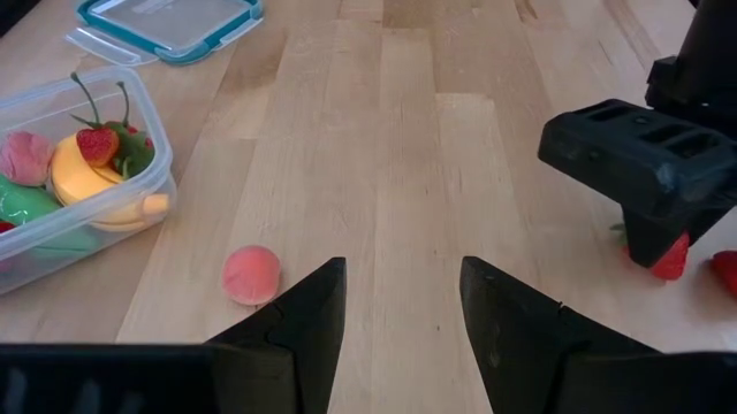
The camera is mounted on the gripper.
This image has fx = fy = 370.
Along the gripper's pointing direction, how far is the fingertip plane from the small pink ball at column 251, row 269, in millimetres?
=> 82 mm.
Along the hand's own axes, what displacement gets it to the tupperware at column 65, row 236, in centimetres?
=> 18.1 cm left, 2.8 cm down, 9.1 cm forward.
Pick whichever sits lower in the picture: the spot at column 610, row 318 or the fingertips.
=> The spot at column 610, row 318.
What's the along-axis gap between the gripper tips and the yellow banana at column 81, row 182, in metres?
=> 0.118 m.
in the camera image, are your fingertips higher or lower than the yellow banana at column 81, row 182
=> Lower.
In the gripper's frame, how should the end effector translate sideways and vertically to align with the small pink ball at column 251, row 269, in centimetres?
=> 7.6 cm left, 4.3 cm down.
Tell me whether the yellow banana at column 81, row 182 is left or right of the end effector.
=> Left.
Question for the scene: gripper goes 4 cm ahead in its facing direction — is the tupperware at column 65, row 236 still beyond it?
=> Yes.
